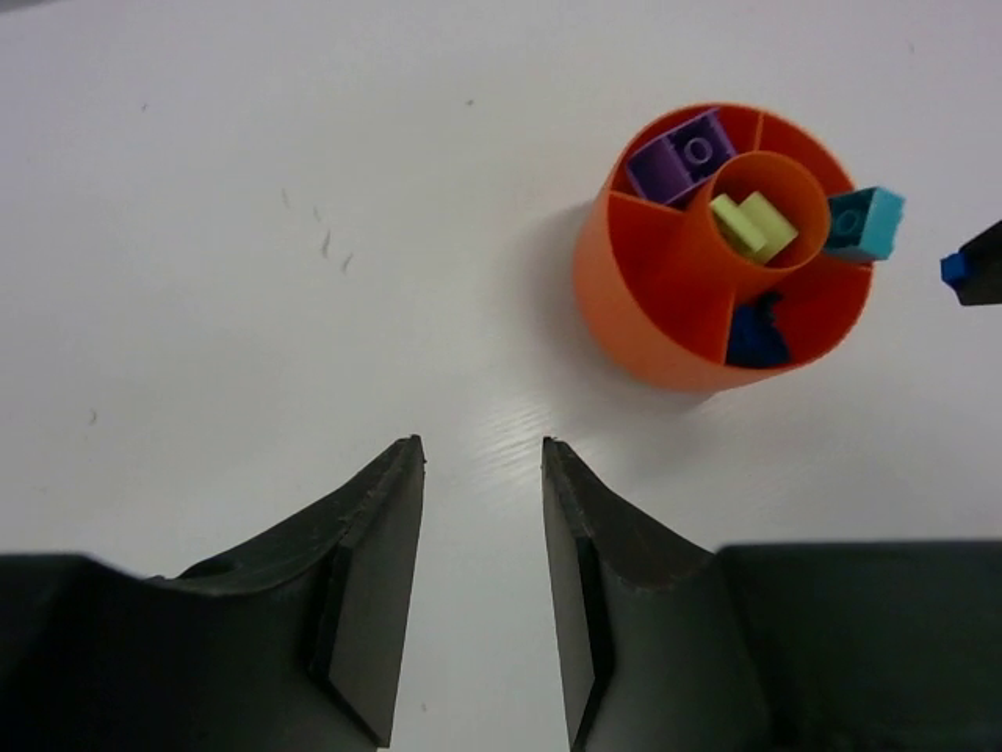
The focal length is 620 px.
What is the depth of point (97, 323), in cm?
35.2
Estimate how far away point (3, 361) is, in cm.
34.1
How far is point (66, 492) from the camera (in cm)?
33.2
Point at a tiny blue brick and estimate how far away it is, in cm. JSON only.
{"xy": [865, 215], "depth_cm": 29.8}
